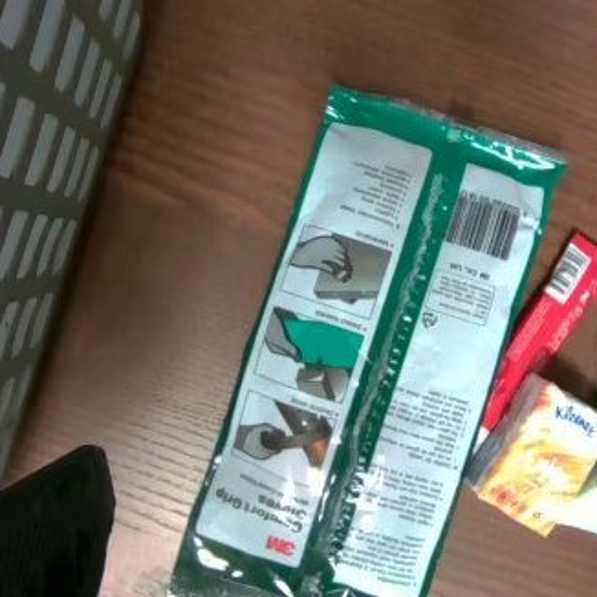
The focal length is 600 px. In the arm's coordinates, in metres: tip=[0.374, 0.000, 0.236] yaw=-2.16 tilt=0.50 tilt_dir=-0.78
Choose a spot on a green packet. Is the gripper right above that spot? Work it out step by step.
Green packet: pixel (394, 359)
Where the gripper would land: (314, 344)
Error right in the image ≈ 0.043 m
Error up in the image ≈ -0.007 m
Image right, in the arm's axes = (cos(yaw), sin(yaw)) = (cos(-2.16), sin(-2.16)) = (-0.556, -0.831)
Image up, in the arm's axes = (-sin(yaw), cos(yaw)) = (0.831, -0.556)
Move = error right × image right + error up × image up = 0.043 × (-0.556, -0.831) + (-0.007) × (0.831, -0.556) = (-0.030, -0.032) m
Target = tip + move = (0.374, 0.000) + (-0.030, -0.032) = (0.344, -0.032) m
Length of the move = √((-0.030)² + (-0.032)²) = 0.044 m
Lined up (within 0.02 m)? 0.044 ≥ 0.02, so no
